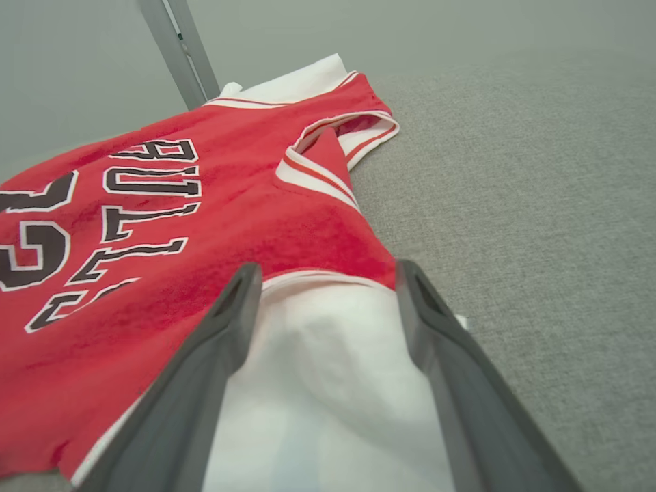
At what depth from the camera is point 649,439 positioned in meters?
0.10

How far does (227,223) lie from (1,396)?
12.4cm

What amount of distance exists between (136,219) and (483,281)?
20.2 cm

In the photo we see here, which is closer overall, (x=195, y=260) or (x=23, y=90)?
(x=195, y=260)

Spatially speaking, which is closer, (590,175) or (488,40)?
(590,175)

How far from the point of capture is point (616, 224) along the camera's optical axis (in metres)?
0.16

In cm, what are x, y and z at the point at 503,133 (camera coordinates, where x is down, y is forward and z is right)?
(-7.4, 22.4, 11.6)

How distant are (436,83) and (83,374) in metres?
0.33

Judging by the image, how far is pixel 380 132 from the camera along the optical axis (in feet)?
0.79

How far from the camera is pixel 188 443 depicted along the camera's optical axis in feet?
0.20

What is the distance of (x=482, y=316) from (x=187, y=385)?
0.382 feet

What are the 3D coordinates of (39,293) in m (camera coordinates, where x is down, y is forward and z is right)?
(0.027, 0.182, -0.165)

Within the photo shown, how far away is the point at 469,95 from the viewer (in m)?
0.27

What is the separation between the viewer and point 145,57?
575mm

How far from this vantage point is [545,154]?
0.20 metres

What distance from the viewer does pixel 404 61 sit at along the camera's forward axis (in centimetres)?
61.8

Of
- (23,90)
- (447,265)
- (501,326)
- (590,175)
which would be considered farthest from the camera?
(23,90)

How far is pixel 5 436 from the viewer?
0.12 meters

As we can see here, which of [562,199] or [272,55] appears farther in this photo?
[272,55]

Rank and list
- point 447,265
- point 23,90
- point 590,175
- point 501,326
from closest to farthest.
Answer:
point 501,326, point 447,265, point 590,175, point 23,90

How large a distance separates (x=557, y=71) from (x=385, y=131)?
0.562 ft

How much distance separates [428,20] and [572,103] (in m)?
0.44

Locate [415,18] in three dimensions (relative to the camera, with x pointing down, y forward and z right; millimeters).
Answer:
(-390, 572, 149)
